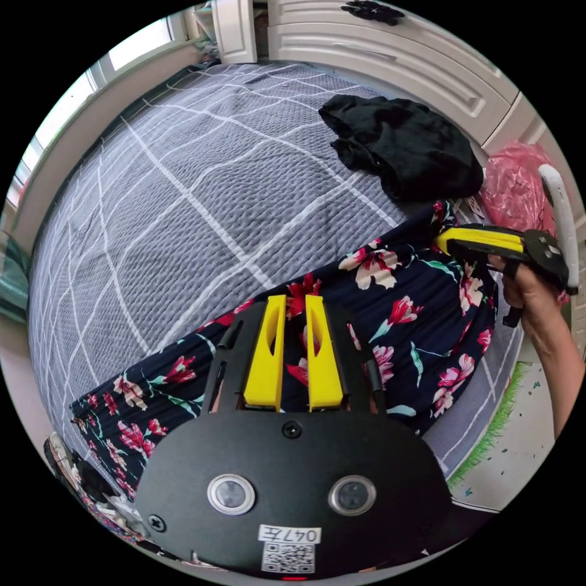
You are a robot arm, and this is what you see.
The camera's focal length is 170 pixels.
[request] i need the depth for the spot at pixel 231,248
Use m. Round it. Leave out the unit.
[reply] 0.19
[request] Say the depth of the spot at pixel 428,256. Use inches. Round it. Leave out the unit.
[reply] 7
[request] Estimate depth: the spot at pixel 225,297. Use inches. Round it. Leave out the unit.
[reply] 7
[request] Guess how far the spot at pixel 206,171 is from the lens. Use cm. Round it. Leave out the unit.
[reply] 21
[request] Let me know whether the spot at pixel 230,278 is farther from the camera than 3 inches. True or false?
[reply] true
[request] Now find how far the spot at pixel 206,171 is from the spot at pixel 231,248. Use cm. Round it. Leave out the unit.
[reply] 16
